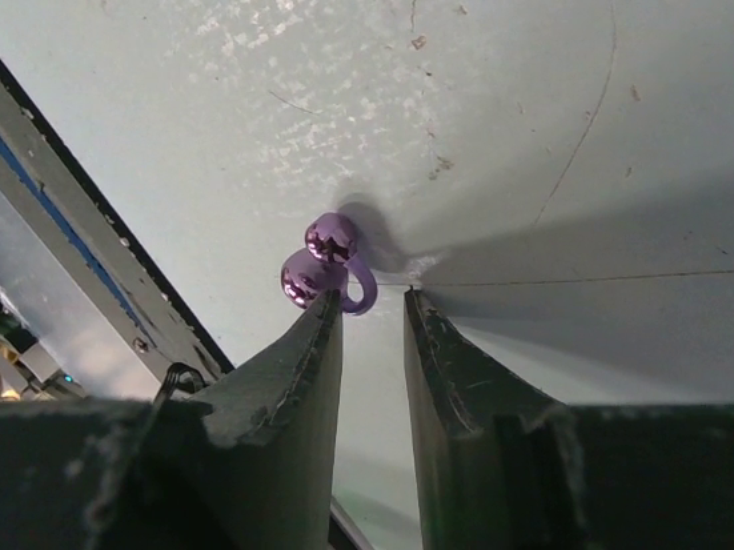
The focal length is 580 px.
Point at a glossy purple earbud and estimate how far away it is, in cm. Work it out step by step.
Location: (317, 268)
Edge pixels: (284, 264), (364, 264)
Apparent size = 364 - 284 = 80 px
Actual size ≈ 2.2 cm
Depth = focal length * actual size / apparent size = 580 * 2.2 / 80 = 15.9 cm
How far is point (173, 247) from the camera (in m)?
0.234
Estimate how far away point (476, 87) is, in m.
0.099
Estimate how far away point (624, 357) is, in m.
0.117
